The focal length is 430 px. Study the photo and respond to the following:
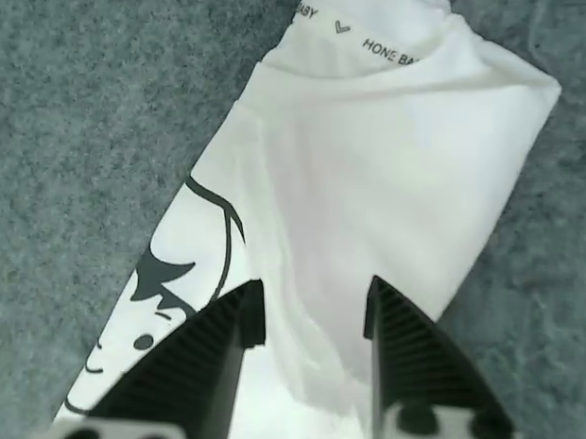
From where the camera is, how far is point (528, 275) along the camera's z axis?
0.554 feet

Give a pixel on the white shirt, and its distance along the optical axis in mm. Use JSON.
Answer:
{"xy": [367, 182], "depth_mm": 170}

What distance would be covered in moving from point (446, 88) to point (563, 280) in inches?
3.39

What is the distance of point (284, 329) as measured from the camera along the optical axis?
7.22 inches

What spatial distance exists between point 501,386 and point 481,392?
0.11 m

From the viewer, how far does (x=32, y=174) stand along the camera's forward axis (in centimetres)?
20.9

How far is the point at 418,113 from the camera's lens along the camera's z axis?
16.2 cm

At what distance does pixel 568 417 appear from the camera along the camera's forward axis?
18.0 centimetres

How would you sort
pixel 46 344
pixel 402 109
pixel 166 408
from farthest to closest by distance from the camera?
pixel 46 344
pixel 402 109
pixel 166 408

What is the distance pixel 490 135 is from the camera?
15.7 centimetres

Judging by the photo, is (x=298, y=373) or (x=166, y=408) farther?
(x=298, y=373)

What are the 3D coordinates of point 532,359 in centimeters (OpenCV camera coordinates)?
(9.7, 5.6, 17.7)

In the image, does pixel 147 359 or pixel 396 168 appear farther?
pixel 396 168

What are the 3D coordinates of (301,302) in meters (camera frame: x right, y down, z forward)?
(0.004, 0.035, 0.181)

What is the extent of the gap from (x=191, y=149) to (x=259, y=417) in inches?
5.05

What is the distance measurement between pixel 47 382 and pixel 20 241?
0.256 ft

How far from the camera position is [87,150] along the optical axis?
20.3cm

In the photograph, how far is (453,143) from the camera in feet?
0.53
